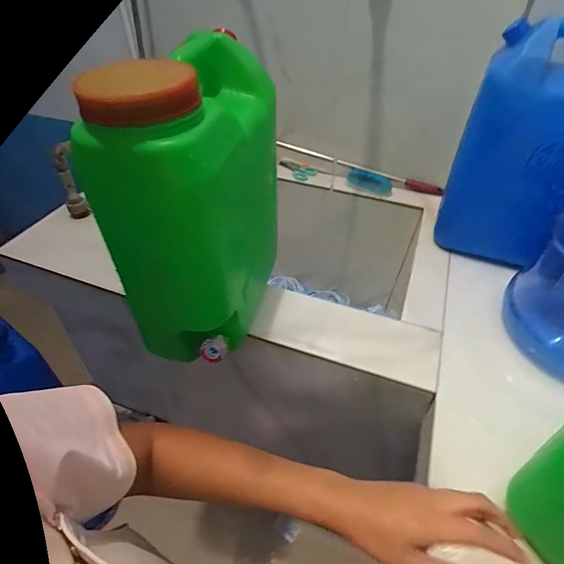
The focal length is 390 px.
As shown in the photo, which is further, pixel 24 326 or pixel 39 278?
pixel 24 326

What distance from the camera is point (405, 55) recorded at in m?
0.954

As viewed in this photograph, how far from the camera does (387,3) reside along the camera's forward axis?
2.692 feet

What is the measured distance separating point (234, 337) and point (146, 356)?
33.6 cm

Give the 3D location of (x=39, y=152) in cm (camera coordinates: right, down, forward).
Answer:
(-46.8, -25.0, 74.8)

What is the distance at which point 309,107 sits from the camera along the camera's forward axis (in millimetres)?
1040

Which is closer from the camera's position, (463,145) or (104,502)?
(104,502)

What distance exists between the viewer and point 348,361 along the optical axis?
2.113 ft

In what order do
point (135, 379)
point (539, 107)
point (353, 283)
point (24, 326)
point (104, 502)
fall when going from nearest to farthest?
point (104, 502) < point (539, 107) < point (135, 379) < point (353, 283) < point (24, 326)

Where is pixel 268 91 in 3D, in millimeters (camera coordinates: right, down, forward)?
(-18, -253, 513)

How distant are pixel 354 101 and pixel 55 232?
32.21 inches

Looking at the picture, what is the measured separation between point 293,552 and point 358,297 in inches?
33.19

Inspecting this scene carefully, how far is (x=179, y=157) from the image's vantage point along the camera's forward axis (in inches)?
14.88

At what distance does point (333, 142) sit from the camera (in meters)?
1.145

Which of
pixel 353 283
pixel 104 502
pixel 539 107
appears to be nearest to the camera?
pixel 104 502

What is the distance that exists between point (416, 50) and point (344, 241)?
0.514 metres

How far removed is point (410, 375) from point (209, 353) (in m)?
0.325

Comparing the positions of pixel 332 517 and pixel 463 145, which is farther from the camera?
pixel 463 145

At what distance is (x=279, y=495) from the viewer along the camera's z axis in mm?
358

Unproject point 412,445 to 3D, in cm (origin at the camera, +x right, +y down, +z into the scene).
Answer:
(23.9, 29.9, 70.6)

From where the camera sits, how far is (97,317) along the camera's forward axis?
32.14 inches

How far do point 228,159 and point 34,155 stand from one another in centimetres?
54.3

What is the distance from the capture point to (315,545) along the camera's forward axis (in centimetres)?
121.9
